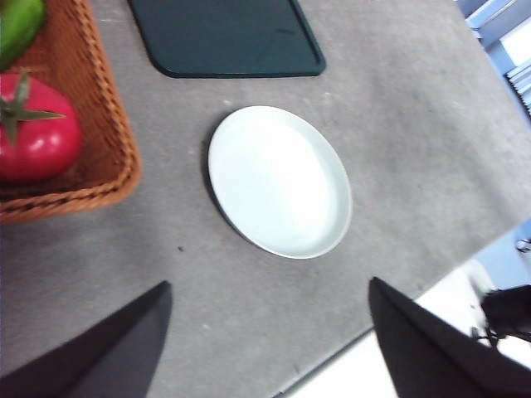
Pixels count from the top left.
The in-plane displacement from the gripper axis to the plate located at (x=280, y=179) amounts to 0.9 cm right and 6.1 cm down.
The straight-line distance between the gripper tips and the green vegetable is 32.9 cm.
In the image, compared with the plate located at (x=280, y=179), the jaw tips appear lower.
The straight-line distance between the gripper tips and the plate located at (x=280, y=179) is 32.2 cm.
